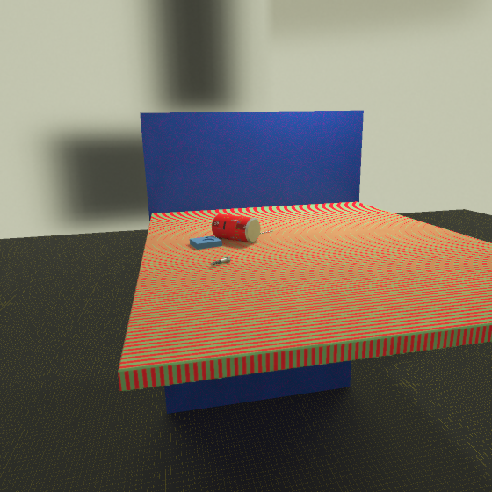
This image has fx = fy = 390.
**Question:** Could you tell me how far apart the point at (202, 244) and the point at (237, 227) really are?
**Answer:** 0.101 meters.

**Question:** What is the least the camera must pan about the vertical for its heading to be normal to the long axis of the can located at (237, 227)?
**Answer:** 36°.

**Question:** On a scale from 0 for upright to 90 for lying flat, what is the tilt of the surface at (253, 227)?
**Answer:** 1°.

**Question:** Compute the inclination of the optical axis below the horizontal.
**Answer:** 15°.

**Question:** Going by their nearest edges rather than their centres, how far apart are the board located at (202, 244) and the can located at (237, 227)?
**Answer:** 0.011 meters.

